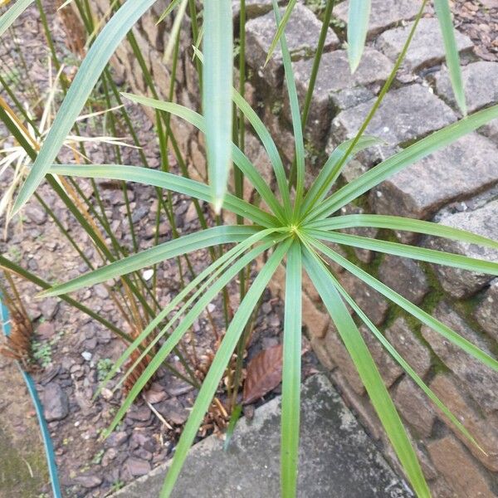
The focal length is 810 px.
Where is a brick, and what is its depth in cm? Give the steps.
Pixel: (395, 119)
Opposite edges: (332, 134), (448, 108)
Apparent span = sqrt((448 - 332)**2 + (134 - 108)**2) = 119 px
Real span ~ 17.0 cm
Depth = focal length * real span / apparent span = 810 * 17.0 / 119 = 115.7 cm
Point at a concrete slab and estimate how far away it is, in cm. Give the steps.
Pixel: (260, 456)
Opposite edges: (113, 496), (374, 446)
Apparent span = sqrt((374 - 113)**2 + (496 - 446)**2) = 266 px
Real span ~ 42.9 cm
Depth = focal length * real span / apparent span = 810 * 42.9 / 266 = 130.6 cm
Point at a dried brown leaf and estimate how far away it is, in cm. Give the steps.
Pixel: (263, 373)
Opposite edges: (246, 403), (280, 344)
Apparent span = sqrt((280 - 246)**2 + (403 - 344)**2) = 68 px
Real span ~ 11.4 cm
Depth = focal length * real span / apparent span = 810 * 11.4 / 68 = 135.8 cm
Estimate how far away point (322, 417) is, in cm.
136.1
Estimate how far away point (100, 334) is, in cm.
145.1
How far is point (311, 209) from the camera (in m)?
0.958
